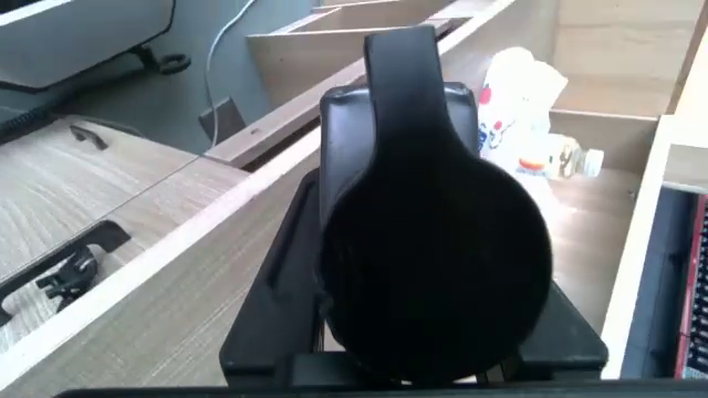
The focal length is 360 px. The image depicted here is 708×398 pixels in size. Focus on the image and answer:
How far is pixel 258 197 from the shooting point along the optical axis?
246 mm

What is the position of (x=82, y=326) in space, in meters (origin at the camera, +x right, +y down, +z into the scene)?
(-0.138, 0.067, 0.182)

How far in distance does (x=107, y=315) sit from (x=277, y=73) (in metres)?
0.91

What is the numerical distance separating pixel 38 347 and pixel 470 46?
49.6cm

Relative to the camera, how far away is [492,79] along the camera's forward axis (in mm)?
518

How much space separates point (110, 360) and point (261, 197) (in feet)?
0.42

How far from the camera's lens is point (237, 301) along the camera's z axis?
0.26 m

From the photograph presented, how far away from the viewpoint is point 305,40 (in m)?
0.87

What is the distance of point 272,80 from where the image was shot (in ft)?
3.35

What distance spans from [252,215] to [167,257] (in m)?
0.06

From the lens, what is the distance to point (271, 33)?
96.1 cm

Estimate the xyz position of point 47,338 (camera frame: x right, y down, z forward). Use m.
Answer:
(-0.153, 0.071, 0.178)

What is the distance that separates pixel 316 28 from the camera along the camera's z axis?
98.8 cm

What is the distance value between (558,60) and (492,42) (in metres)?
0.42

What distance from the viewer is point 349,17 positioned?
1052mm

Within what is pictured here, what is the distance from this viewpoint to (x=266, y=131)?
0.35 m

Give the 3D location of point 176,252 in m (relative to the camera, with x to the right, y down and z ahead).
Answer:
(-0.104, 0.033, 0.213)
